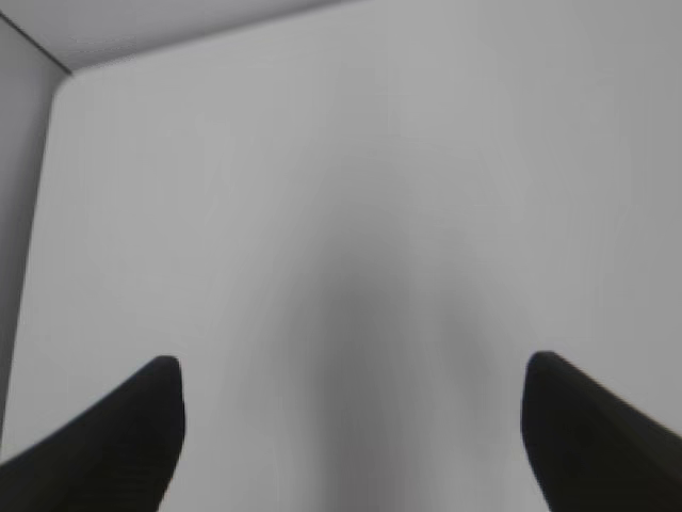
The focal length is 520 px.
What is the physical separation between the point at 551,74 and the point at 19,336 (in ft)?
1.324

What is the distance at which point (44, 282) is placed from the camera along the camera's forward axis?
0.385 m

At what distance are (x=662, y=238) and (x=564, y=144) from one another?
0.076 meters

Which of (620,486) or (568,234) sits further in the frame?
(568,234)

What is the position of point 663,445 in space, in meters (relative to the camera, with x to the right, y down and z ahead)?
(0.049, 0.032, 0.081)

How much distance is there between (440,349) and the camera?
298mm

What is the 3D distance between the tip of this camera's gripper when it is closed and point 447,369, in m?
0.187

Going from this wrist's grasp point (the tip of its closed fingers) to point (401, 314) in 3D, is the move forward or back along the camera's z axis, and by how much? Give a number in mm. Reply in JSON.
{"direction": "forward", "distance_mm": 191}

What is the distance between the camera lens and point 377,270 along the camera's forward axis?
323mm

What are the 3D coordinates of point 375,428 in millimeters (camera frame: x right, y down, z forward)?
(19, 106, 294)

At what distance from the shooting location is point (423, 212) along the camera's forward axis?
32.8 cm

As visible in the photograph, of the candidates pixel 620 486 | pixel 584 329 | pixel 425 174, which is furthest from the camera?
pixel 425 174

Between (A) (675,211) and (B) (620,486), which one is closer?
(B) (620,486)

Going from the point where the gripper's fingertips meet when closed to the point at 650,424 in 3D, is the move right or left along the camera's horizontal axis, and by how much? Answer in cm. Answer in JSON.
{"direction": "right", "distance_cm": 4.9}

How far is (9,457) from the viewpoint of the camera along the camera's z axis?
346 mm

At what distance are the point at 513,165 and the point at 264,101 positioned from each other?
7.21 inches

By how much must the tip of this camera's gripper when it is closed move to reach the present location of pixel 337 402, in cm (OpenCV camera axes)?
(-0.5, 5.9, 18.4)

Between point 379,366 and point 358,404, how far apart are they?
25 millimetres

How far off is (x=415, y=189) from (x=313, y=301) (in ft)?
0.314

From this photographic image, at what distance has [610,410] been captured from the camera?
92 mm

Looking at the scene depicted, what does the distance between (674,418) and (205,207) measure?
303mm

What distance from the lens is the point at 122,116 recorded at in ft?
1.373

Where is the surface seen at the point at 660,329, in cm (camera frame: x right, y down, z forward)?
(16.5, 4.7, 27.4)

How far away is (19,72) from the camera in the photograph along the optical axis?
418 mm

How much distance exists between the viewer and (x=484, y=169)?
1.072 ft

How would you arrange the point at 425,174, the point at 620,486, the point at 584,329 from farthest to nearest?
the point at 425,174
the point at 584,329
the point at 620,486
